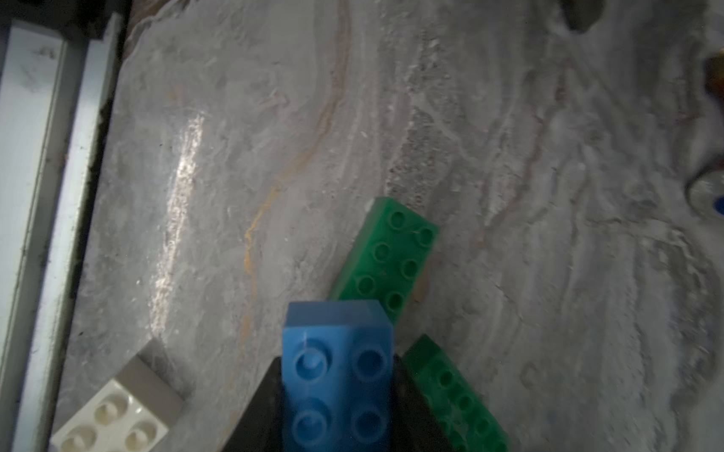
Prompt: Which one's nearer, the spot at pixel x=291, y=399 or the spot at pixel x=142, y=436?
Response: the spot at pixel x=291, y=399

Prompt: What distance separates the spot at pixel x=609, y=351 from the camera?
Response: about 0.200 meters

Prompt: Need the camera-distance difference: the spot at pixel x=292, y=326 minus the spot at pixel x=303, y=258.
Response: about -0.068 meters

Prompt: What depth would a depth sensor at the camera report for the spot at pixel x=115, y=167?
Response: about 0.121 meters

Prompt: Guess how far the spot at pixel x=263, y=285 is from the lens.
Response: about 0.141 meters

